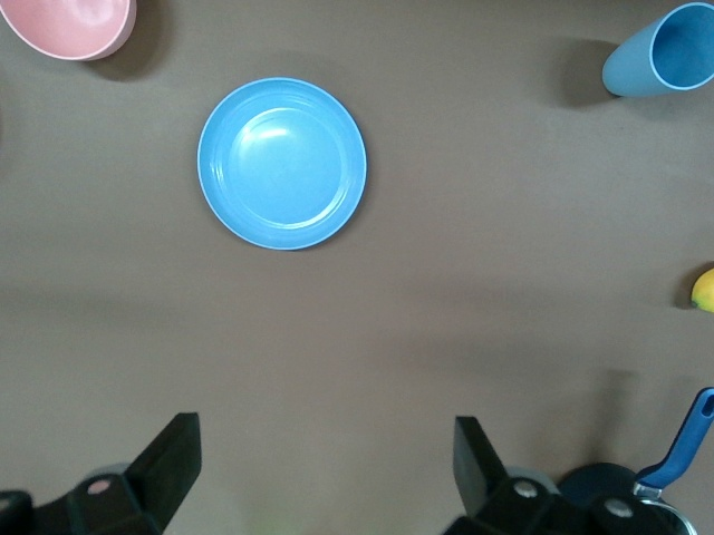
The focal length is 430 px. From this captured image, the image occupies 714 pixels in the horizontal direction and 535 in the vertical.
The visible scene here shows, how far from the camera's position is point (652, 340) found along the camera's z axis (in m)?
0.59

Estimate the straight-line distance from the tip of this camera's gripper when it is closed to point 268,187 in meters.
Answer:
0.41

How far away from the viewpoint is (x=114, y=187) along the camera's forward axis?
0.53 m

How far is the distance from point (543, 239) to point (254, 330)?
0.40 m

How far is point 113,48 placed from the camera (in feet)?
1.50

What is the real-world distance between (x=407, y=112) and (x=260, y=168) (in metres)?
0.19

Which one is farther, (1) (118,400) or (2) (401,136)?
(1) (118,400)

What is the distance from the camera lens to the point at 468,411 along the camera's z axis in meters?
0.61

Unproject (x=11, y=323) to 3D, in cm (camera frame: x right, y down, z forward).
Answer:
(-46.1, 7.2, 56.6)

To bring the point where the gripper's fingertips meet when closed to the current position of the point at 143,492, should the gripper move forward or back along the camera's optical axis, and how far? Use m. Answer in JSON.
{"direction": "back", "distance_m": 0.051}

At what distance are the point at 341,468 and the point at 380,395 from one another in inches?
5.10

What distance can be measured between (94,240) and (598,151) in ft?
2.12

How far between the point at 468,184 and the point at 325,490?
0.48m

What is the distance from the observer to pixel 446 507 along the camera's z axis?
25.26 inches

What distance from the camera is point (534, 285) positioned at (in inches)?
22.41

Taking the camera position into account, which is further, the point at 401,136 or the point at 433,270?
the point at 433,270

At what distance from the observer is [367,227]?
0.55 meters

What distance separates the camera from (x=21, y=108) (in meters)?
0.51

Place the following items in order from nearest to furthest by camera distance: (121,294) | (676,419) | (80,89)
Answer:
(80,89), (121,294), (676,419)

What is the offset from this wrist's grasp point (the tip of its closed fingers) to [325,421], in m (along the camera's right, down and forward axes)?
(-0.038, 0.155, 0.442)

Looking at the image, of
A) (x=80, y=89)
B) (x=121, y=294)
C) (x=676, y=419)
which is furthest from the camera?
(x=676, y=419)

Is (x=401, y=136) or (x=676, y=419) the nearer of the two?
(x=401, y=136)

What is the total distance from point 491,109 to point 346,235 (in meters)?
0.23

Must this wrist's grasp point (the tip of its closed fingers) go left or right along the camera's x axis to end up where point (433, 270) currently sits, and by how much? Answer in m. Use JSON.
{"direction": "right", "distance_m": 0.106}

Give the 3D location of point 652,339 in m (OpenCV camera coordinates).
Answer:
(0.403, 0.097, 0.589)

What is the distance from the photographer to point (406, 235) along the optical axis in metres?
0.55

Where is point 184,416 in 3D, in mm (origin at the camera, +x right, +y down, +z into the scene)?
(-58, 49, 143)
